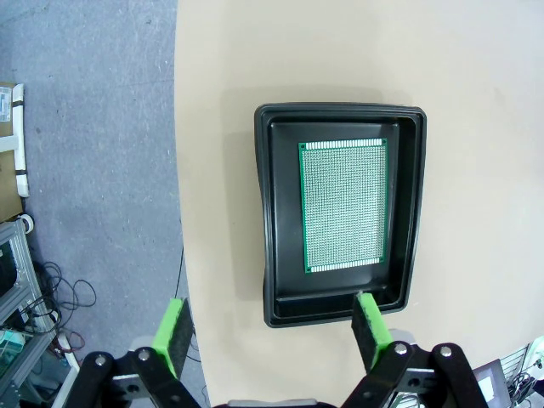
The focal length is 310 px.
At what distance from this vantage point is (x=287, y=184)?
25.7cm

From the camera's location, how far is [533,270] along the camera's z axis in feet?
1.10

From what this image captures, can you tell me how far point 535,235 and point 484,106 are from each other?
0.21m

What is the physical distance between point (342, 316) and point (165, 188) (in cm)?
97.5

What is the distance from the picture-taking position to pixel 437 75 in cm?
24.5

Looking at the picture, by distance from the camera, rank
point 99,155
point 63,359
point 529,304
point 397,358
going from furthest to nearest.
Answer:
point 63,359
point 99,155
point 529,304
point 397,358

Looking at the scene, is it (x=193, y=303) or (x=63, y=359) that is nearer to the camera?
(x=193, y=303)

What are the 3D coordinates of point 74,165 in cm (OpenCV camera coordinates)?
(-78.8, -17.2, 103.8)

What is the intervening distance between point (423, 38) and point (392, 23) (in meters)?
0.04

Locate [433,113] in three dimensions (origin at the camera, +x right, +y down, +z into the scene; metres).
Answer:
(0.153, -0.090, 0.255)

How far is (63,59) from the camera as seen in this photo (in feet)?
2.99

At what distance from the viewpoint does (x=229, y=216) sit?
0.26 m

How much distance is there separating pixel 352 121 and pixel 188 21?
0.16 metres

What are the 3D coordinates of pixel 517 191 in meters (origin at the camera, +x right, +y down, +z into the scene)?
(0.302, -0.021, 0.292)

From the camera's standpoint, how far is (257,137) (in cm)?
21.5

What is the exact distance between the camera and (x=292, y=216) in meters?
0.27

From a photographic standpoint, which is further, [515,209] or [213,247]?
[515,209]

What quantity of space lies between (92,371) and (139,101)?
1.11 meters

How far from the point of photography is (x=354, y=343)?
317 mm

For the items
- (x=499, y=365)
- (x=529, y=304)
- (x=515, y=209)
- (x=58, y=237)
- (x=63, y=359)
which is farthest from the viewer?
(x=63, y=359)

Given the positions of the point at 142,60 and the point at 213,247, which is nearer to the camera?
the point at 213,247

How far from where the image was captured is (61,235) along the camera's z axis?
1111mm

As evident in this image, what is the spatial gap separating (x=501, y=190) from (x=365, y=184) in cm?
18.8
